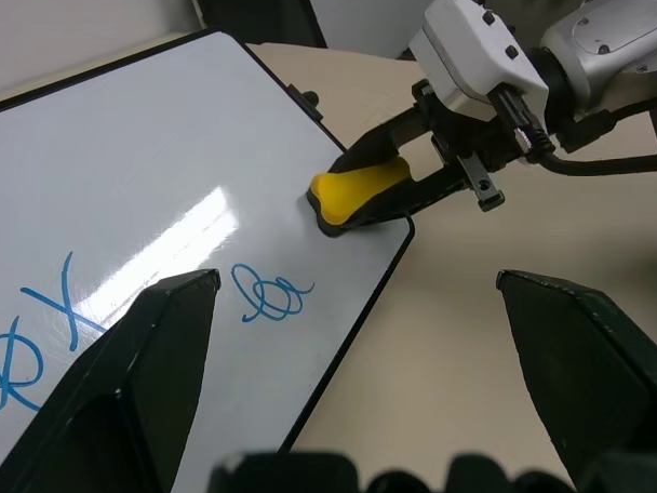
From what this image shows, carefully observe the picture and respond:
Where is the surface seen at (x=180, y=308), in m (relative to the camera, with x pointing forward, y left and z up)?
(0.079, 0.027, -0.012)

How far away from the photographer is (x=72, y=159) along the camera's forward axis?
0.194m

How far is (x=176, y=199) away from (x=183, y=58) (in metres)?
0.102

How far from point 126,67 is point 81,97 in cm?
3.6

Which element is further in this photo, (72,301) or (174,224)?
(174,224)

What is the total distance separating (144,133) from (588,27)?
0.729 ft

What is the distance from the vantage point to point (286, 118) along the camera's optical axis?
288 mm

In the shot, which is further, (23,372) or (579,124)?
(579,124)

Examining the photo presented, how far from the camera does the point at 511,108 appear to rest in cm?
16.0

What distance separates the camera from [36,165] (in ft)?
0.604

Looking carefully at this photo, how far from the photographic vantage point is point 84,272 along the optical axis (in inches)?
6.95

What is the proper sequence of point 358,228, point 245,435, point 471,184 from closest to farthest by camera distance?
point 245,435, point 471,184, point 358,228

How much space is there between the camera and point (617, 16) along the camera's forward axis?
19.3 centimetres

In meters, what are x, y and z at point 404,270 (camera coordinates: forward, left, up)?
(0.289, -0.051, -0.017)

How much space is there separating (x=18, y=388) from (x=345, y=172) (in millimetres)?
188

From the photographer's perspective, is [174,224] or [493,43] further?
[174,224]

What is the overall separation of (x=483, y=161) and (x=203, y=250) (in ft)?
0.486

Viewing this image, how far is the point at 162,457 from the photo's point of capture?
2.71 inches

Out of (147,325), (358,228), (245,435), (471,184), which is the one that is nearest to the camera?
(147,325)

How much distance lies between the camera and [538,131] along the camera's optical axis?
0.510 ft

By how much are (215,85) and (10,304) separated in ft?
0.555

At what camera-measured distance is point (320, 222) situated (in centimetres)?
25.6

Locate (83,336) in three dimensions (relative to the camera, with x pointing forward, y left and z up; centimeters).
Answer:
(16.7, 9.6, -3.6)
